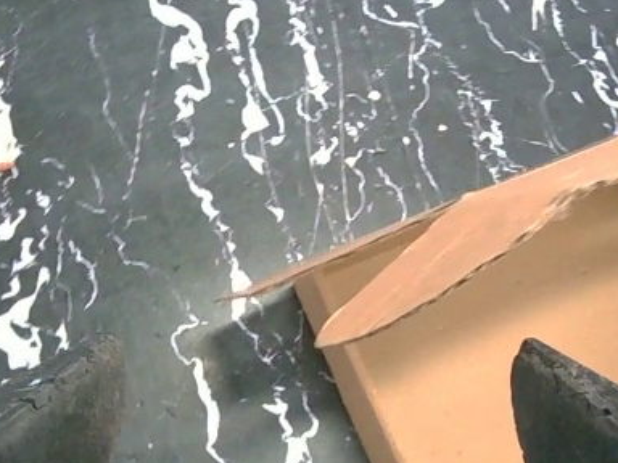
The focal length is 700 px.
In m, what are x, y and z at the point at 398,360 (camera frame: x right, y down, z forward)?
(0.053, 0.076, 0.405)

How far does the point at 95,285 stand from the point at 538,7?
35.1 cm

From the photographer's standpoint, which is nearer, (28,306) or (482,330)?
(28,306)

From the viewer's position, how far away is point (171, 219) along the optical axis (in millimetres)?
412

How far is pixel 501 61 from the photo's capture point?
0.47 metres

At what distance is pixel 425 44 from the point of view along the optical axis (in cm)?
46.8

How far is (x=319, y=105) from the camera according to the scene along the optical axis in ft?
1.46

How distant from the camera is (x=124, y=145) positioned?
1.379 ft

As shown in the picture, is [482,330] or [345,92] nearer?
[482,330]

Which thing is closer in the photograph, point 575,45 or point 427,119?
point 427,119

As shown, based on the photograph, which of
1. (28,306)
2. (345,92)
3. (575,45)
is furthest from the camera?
(575,45)

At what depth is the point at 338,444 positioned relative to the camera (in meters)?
0.39

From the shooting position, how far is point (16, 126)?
415mm

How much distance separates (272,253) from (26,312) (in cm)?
14.1

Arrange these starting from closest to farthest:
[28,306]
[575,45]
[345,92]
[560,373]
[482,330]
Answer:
[560,373] < [28,306] < [482,330] < [345,92] < [575,45]

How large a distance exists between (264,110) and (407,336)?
0.17 metres

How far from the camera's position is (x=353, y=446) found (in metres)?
0.39

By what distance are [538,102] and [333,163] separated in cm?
15.0

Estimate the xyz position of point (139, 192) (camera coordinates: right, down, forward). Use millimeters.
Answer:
(-99, -23, 414)

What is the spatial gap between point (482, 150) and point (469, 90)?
4.3 cm

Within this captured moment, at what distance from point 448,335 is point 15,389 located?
335 mm

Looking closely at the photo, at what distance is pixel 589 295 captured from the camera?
43.3 centimetres

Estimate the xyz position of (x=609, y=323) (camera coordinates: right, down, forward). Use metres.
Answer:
(0.189, 0.058, 0.429)
